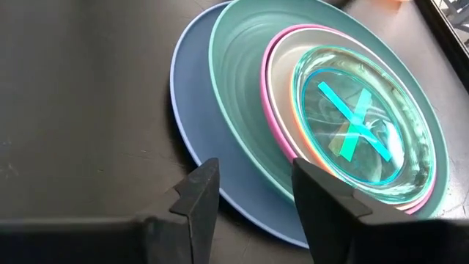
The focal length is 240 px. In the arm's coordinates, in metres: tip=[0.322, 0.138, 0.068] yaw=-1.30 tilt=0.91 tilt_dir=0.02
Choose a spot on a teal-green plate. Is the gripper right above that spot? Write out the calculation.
Teal-green plate: at (242, 120)
Spot straight below the gripper: (216, 205)
Gap right in the image ≈ 0.012 m
Gap up in the image ≈ 0.060 m
Image right, in the arm's axes = (cos(yaw), sin(yaw)) = (cos(-1.30), sin(-1.30)) = (0.267, -0.964)
Image up, in the arm's axes = (-sin(yaw), cos(yaw)) = (0.964, 0.267)
Move = gap right * image right + gap up * image up = 0.012 * (0.267, -0.964) + 0.060 * (0.964, 0.267) = (0.061, 0.004) m
Target = tip + move = (0.322, 0.138) + (0.061, 0.004) = (0.383, 0.142) m
Distance to move = sqrt(0.061^2 + 0.004^2) = 0.061 m
Lined up (within 0.02 m)? 0.061 >= 0.02, so no
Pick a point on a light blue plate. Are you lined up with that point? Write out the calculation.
Light blue plate: at (196, 110)
Spot straight below the gripper: (216, 205)
Gap right in the image ≈ -0.023 m
Gap up in the image ≈ 0.068 m
Image right, in the arm's axes = (cos(yaw), sin(yaw)) = (cos(-1.30), sin(-1.30)) = (0.267, -0.964)
Image up, in the arm's axes = (-sin(yaw), cos(yaw)) = (0.964, 0.267)
Move = gap right * image right + gap up * image up = -0.023 * (0.267, -0.964) + 0.068 * (0.964, 0.267) = (0.059, 0.040) m
Target = tip + move = (0.322, 0.138) + (0.059, 0.040) = (0.381, 0.178) m
Distance to move = sqrt(0.059^2 + 0.040^2) = 0.071 m
Lined up (within 0.02 m)? 0.071 >= 0.02, so no
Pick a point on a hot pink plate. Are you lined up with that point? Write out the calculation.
Hot pink plate: at (270, 110)
Spot straight below the gripper: (216, 205)
Gap right in the image ≈ 0.026 m
Gap up in the image ≈ 0.059 m
Image right, in the arm's axes = (cos(yaw), sin(yaw)) = (cos(-1.30), sin(-1.30)) = (0.267, -0.964)
Image up, in the arm's axes = (-sin(yaw), cos(yaw)) = (0.964, 0.267)
Move = gap right * image right + gap up * image up = 0.026 * (0.267, -0.964) + 0.059 * (0.964, 0.267) = (0.064, -0.009) m
Target = tip + move = (0.322, 0.138) + (0.064, -0.009) = (0.386, 0.129) m
Distance to move = sqrt(0.064^2 + (-0.009)^2) = 0.065 m
Lined up (within 0.02 m)? 0.065 >= 0.02, so no
